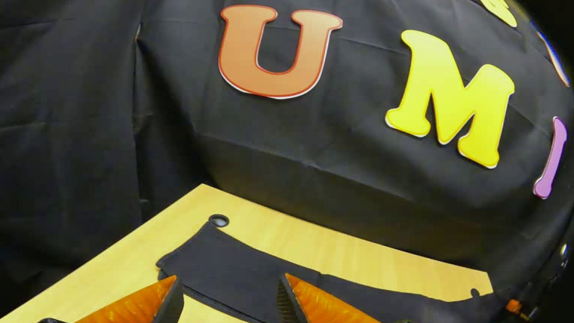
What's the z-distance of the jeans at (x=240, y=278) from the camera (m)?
About 0.409 m from the camera.
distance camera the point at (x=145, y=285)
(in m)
Around 0.319 m.
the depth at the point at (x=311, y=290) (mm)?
Roughly 118 mm.
